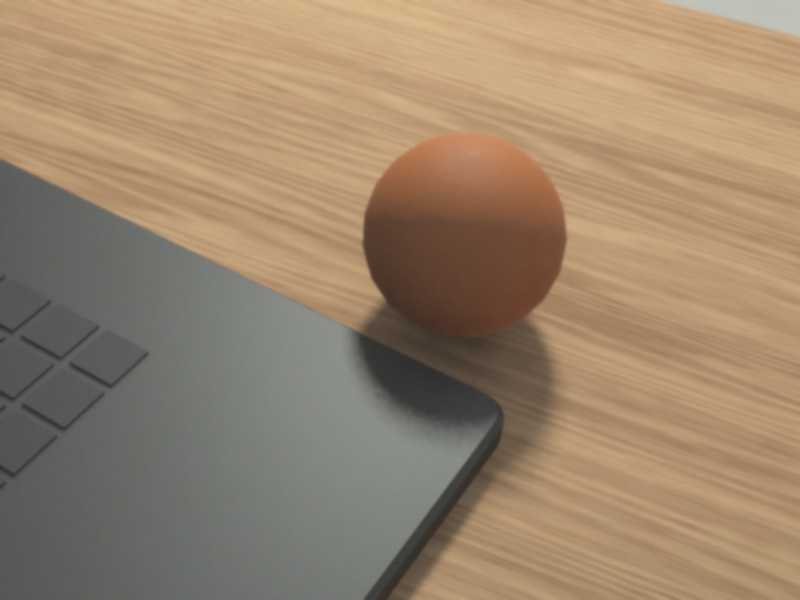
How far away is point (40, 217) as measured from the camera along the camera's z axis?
0.389 metres

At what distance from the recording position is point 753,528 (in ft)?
1.085

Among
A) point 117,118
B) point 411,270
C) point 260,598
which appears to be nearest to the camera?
point 260,598

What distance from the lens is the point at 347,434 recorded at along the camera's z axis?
1.086 ft

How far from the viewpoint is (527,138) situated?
0.457m

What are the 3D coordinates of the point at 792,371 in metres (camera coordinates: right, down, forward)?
(0.124, 0.023, 0.375)

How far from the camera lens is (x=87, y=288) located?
1.204ft

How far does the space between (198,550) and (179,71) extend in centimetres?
23.7

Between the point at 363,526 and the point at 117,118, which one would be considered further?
the point at 117,118

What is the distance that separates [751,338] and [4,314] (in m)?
0.234

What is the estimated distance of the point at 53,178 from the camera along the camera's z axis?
0.423 m

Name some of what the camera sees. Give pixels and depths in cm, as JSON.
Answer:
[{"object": "ball", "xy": [464, 235], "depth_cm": 33.4}]

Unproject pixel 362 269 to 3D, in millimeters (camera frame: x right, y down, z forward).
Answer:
(-13, -10, 398)

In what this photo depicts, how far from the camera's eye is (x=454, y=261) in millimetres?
336

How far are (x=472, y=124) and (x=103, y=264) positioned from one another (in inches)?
6.29

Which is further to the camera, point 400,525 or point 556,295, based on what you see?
point 556,295

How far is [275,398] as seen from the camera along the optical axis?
1.112 ft

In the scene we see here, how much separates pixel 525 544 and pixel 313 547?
0.195 ft
